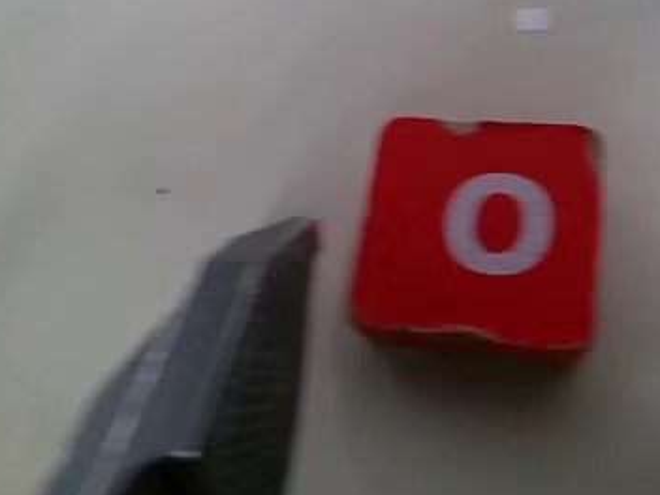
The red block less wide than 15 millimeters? No
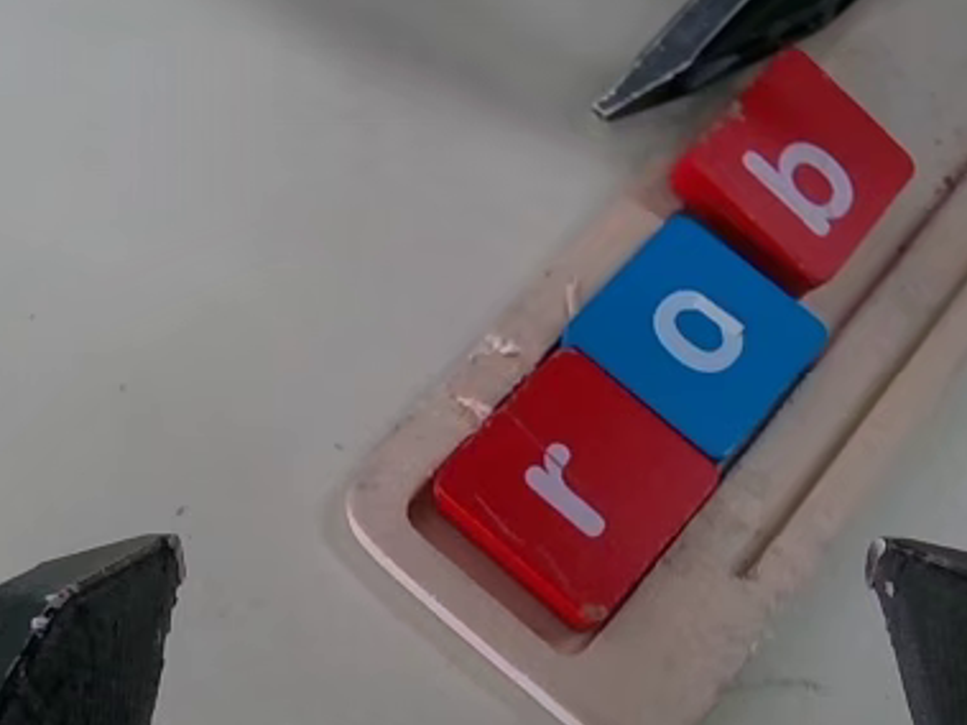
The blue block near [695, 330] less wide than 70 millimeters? Yes
